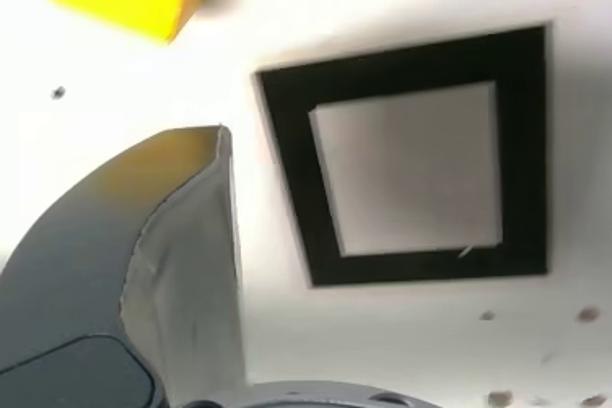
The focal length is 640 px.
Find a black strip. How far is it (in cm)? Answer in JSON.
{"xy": [505, 59], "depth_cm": 20.7}
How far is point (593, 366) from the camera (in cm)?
27.4
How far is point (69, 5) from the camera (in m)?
0.19
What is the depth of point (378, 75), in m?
0.22
